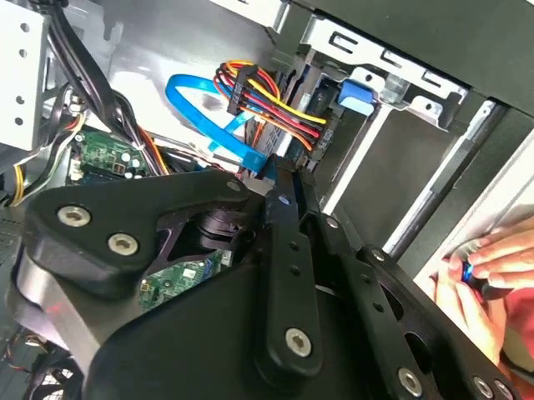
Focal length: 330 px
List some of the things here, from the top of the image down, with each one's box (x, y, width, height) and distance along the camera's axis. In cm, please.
1. black cable bundle: [30, 0, 136, 175], 17.6 cm
2. multicolored wire bundle: [214, 60, 112, 91], 16.5 cm
3. blue flat cable: [165, 74, 102, 98], 15.4 cm
4. black cable bundle: [42, 83, 27, 64], 22.8 cm
5. blue flat cable: [209, 112, 45, 40], 25.1 cm
6. multicolored wire bundle: [9, 112, 77, 95], 30.0 cm
7. green circuit board: [69, 130, 80, 55], 31.0 cm
8. green circuit board: [139, 251, 92, 60], 39.6 cm

